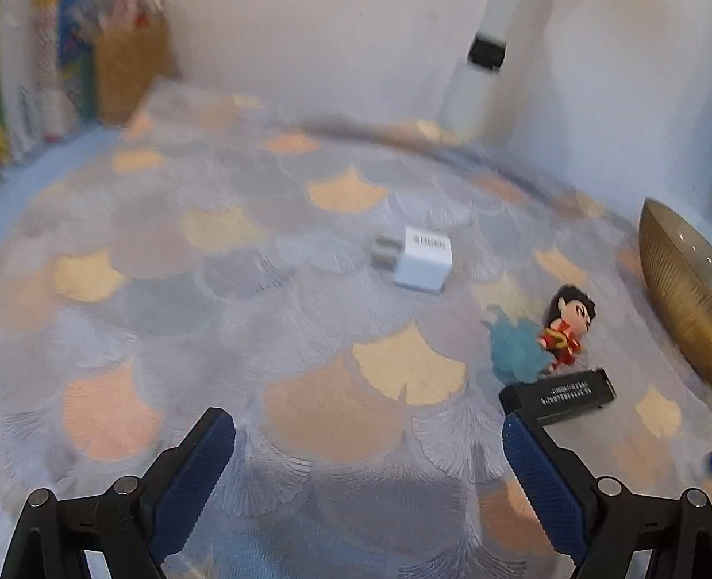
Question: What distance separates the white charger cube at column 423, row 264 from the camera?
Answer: 0.19 metres

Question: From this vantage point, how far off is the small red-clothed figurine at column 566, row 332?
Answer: 0.18 metres

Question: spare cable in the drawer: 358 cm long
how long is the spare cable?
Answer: 358 cm

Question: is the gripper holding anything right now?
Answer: No, there's nothing between the two fingers.

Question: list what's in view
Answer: A small figurine with a blue-teal piece beside it, a black bar, a small white block-like item, part of a gold-brown bowl-like object, a white pole, a brown holder at the back and the gripper fingers, all around a scallop-patterned surface.

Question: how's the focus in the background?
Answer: blurry, especially top left

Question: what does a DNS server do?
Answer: translates domain names to IP addresses

